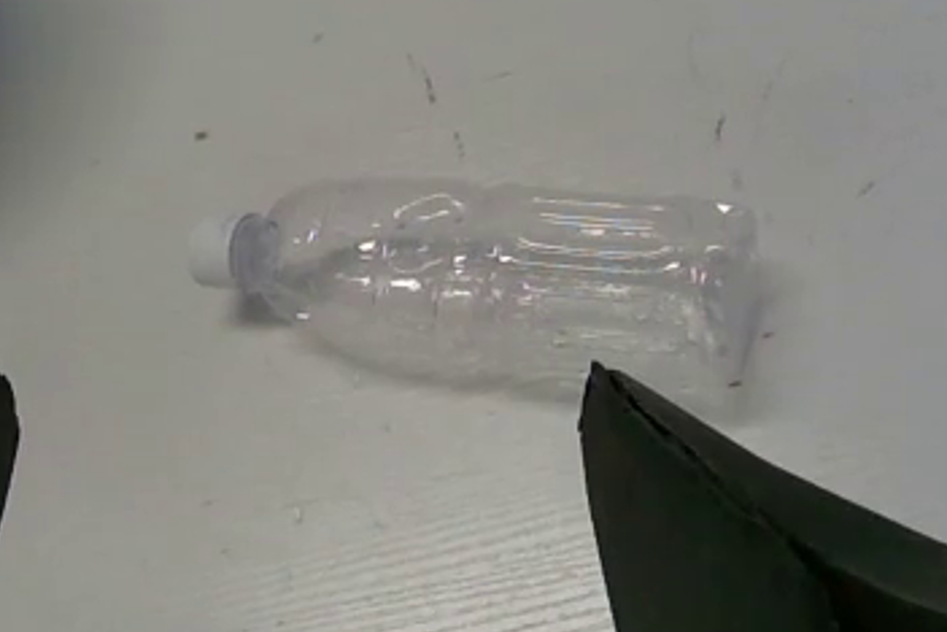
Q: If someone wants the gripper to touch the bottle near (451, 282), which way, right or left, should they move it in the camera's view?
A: right
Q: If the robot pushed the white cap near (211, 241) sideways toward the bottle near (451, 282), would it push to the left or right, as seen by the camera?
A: right
